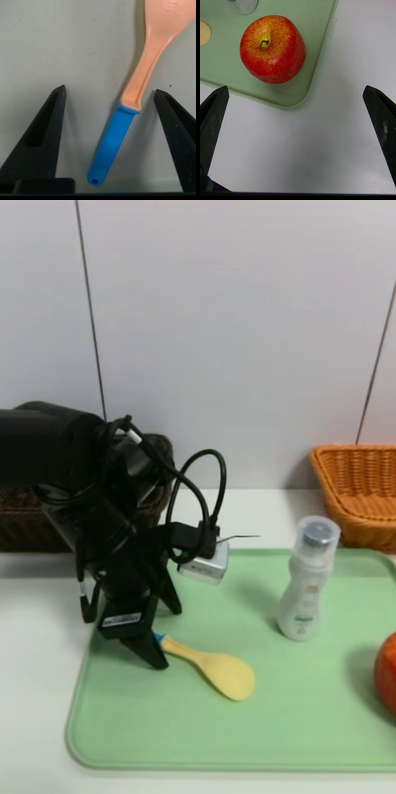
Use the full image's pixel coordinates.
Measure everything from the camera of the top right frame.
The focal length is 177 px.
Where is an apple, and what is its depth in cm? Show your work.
Pixel: (272, 49)
Opposite edges: (252, 22), (293, 77)
Apparent span = sqrt((293 - 252)^2 + (77 - 22)^2) = 69 px
True span: about 7.9 cm
Depth = focal length * true span / apparent span = 177 * 7.9 / 69 = 20.3 cm
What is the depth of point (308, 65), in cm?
24.5
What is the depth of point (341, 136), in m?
0.221
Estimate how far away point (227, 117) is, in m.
0.282
